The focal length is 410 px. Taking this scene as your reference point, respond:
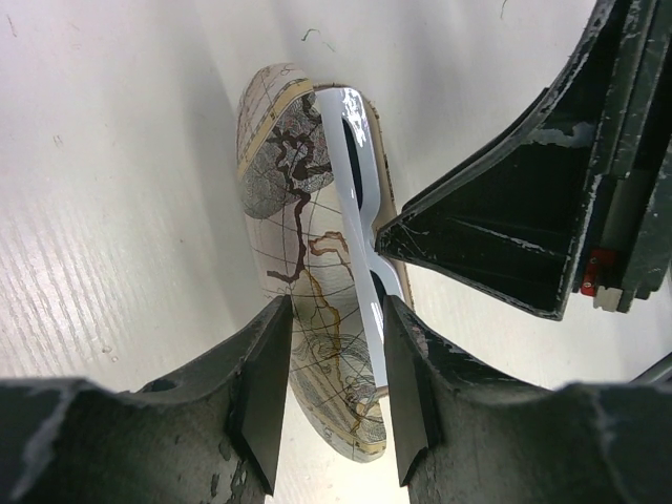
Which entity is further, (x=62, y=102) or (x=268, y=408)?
(x=62, y=102)

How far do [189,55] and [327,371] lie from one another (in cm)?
14.9

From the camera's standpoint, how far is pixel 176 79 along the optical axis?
0.588 ft

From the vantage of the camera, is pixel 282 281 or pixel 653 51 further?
pixel 282 281

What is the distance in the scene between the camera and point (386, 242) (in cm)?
17.5

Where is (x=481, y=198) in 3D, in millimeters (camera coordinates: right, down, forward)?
(50, -19, 146)

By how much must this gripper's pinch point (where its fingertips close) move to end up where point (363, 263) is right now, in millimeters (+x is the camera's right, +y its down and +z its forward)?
(11, -15, 8)

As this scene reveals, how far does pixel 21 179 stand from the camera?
0.523 feet

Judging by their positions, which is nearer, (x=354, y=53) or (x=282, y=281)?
(x=282, y=281)

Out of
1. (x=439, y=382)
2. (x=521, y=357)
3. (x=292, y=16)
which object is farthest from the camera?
(x=521, y=357)

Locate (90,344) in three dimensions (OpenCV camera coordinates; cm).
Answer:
(-10.8, 4.0, 17.4)

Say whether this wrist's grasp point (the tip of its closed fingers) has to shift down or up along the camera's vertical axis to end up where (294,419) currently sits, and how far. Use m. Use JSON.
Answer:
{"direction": "down", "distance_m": 0.070}

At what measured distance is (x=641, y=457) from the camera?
30 mm

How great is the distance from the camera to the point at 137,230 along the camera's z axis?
178 millimetres

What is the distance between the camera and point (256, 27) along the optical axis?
0.628ft

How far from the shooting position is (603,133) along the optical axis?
110mm

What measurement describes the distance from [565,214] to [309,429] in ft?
0.547

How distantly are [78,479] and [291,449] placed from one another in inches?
8.02

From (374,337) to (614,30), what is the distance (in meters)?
0.118

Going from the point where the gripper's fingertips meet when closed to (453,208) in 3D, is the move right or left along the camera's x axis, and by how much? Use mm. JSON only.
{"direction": "right", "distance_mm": 44}

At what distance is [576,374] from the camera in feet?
1.019

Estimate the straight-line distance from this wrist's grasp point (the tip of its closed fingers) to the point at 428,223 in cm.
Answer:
4.9

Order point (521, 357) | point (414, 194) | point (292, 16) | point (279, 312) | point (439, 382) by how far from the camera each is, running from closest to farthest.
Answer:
point (439, 382), point (279, 312), point (292, 16), point (414, 194), point (521, 357)

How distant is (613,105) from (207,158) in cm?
15.6

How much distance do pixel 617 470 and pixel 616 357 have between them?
1.214 ft

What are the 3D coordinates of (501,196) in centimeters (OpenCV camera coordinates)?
(5.5, -1.9, 14.2)

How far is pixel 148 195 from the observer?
0.179m
